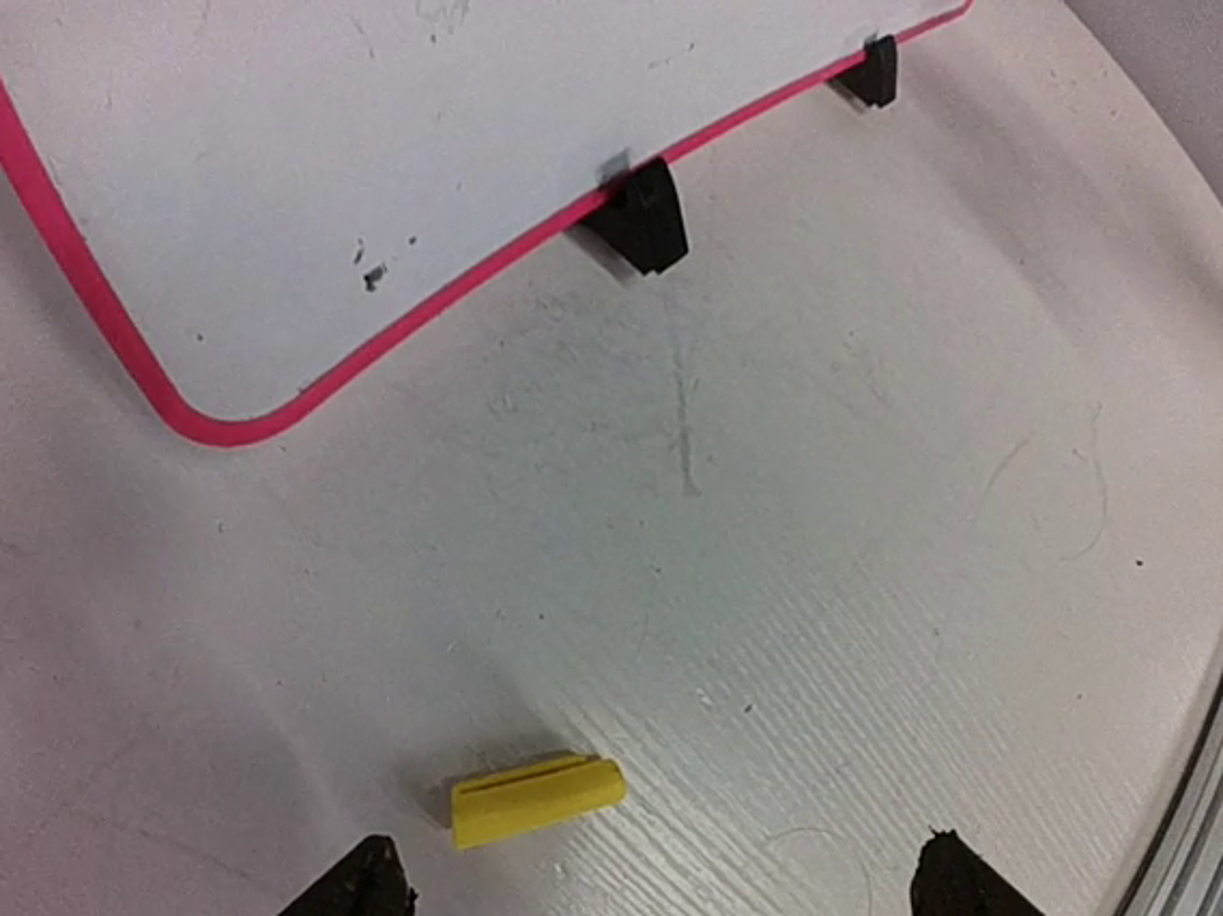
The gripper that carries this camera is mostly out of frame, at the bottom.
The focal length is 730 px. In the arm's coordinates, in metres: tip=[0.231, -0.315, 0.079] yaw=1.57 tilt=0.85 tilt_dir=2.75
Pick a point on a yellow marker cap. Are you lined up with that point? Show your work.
Yellow marker cap: at (508, 805)
Where the gripper would land, going straight down: (549, 820)
Gap right in the picture ≈ -0.009 m
Gap up in the picture ≈ 0.003 m
Picture right, in the arm's axes = (cos(yaw), sin(yaw)) = (cos(1.57), sin(1.57)) = (0.001, 1.000)
Picture up, in the arm's axes = (-sin(yaw), cos(yaw)) = (-1.000, 0.001)
Move = gap right × picture right + gap up × picture up = -0.009 × (0.001, 1.000) + 0.003 × (-1.000, 0.001) = (-0.003, -0.009) m
Goal = tip + move = (0.231, -0.315) + (-0.003, -0.009) = (0.228, -0.324) m
Length of the move = √((-0.003)² + (-0.009)²) = 0.009 m
Lined up (within 0.02 m)? 0.009 < 0.02, so yes
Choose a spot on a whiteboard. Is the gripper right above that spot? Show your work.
Whiteboard: at (284, 177)
Where the gripper would land, going straight down: (549, 820)
Gap right in the picture ≈ -0.071 m
Gap up in the picture ≈ 0.109 m
Picture right, in the arm's axes = (cos(yaw), sin(yaw)) = (cos(1.57), sin(1.57)) = (0.001, 1.000)
Picture up, in the arm's axes = (-sin(yaw), cos(yaw)) = (-1.000, 0.001)
Move = gap right × picture right + gap up × picture up = -0.071 × (0.001, 1.000) + 0.109 × (-1.000, 0.001) = (-0.109, -0.071) m
Goal = tip + move = (0.231, -0.315) + (-0.109, -0.071) = (0.122, -0.386) m
Length of the move = √((-0.109)² + (-0.071)²) = 0.130 m
Lined up (within 0.02 m)? 0.130 ≥ 0.02, so no
